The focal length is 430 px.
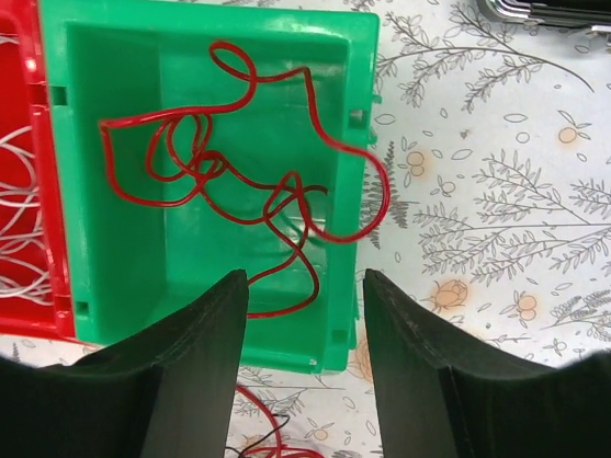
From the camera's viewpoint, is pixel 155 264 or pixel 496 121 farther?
pixel 155 264

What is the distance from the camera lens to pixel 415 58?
217mm

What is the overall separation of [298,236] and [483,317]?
0.120 meters

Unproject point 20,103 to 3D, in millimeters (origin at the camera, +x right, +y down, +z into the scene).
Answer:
(-158, -69, 236)

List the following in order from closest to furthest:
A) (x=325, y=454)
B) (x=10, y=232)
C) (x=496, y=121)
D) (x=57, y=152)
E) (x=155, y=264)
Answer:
(x=57, y=152) → (x=496, y=121) → (x=155, y=264) → (x=10, y=232) → (x=325, y=454)

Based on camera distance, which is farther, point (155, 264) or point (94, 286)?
point (155, 264)

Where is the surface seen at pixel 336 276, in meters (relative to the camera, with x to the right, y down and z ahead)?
(0.012, 0.019, 0.173)

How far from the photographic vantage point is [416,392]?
0.252 ft

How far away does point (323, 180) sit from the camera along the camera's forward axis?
0.237 m

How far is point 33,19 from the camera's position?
0.503ft

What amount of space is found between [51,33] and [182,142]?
9.0cm

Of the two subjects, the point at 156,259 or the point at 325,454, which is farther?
the point at 325,454

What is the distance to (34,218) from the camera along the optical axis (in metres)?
0.259

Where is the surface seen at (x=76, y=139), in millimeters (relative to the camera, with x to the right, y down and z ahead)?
(-88, -34, 165)

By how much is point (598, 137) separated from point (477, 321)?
0.393ft

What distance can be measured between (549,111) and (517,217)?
58 millimetres

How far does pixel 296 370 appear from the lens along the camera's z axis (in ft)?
0.756

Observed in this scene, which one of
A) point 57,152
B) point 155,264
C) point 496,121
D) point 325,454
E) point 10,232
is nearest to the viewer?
point 57,152

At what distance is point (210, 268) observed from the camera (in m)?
0.260

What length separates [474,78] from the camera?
0.216m

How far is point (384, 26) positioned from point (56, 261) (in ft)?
0.617

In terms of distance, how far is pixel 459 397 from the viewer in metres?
0.055

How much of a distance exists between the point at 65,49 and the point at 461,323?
242 mm
